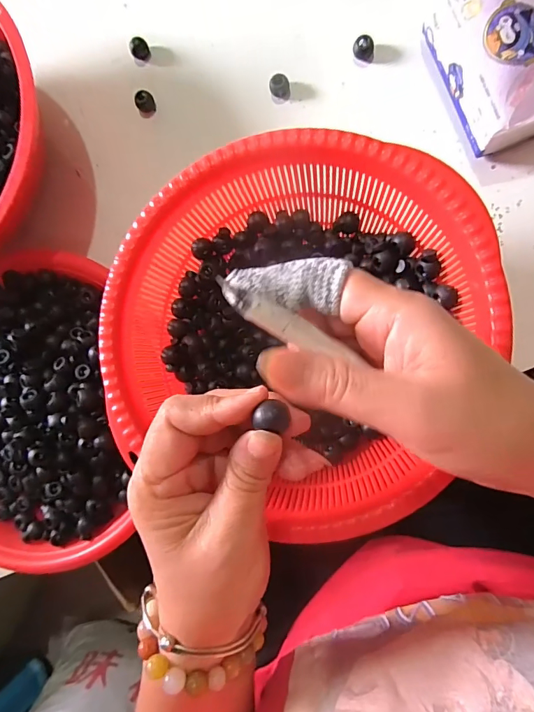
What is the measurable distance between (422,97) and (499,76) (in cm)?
6.3

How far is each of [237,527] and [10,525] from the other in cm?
29.6

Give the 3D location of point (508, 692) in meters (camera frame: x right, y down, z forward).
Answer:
(0.101, 0.141, 0.166)

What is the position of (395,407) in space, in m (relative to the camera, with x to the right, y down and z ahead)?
(0.044, 0.018, 0.139)

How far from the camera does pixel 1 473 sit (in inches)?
13.98

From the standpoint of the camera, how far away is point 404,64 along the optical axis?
0.312 meters

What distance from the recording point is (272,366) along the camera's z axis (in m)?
0.148

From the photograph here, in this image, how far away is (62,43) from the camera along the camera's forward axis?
36.0cm

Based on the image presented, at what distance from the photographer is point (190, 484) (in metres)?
0.179

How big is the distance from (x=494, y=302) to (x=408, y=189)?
8.0cm

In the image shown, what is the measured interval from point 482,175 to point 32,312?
1.188ft

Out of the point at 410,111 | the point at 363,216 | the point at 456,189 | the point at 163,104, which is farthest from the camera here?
the point at 163,104

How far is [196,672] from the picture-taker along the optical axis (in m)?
0.189

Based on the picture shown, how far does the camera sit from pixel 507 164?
29.7 cm

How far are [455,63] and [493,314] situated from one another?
18.6 centimetres

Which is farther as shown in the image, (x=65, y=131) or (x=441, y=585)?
(x=65, y=131)

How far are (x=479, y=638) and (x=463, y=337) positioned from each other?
14.8cm

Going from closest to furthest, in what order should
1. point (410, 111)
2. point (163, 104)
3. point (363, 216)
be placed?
point (363, 216), point (410, 111), point (163, 104)

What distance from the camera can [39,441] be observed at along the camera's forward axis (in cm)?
31.1

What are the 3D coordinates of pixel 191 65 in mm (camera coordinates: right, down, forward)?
(-61, -239, 343)

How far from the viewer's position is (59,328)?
334 millimetres

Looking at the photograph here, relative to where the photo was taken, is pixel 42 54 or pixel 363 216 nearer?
pixel 363 216

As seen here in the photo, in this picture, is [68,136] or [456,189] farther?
[68,136]
